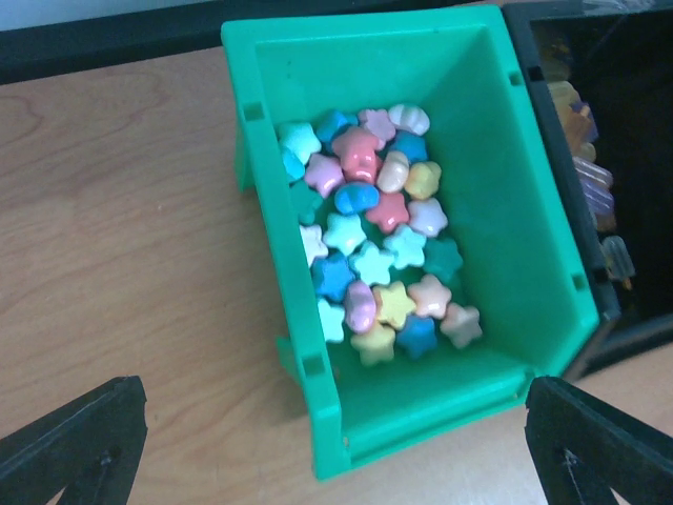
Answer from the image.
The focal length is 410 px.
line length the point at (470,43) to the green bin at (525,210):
3.1 inches
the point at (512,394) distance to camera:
7.7 inches
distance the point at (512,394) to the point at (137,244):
7.7 inches
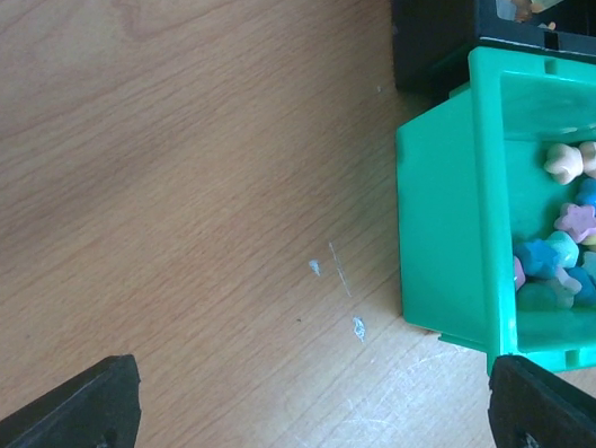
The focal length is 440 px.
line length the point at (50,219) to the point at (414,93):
7.4 inches
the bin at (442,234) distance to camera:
7.5 inches
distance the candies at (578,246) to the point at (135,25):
10.7 inches
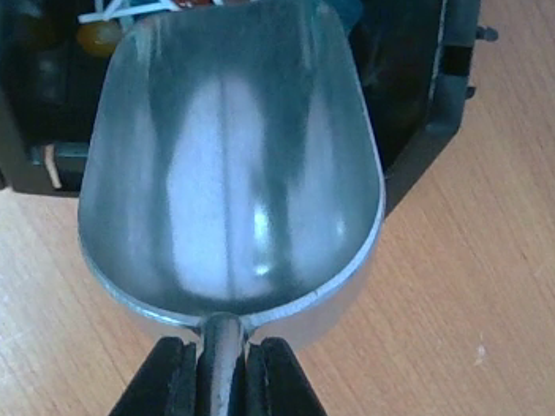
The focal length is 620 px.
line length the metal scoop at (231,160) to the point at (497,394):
7.7 inches
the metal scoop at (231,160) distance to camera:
4.5 inches
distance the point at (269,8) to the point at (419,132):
1.9 inches
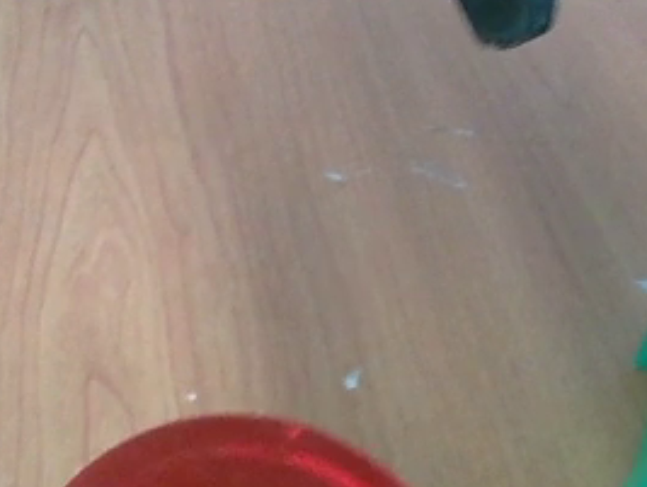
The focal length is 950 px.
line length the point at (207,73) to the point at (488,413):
7.0 inches
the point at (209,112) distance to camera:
14.5 inches
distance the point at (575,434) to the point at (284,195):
5.0 inches
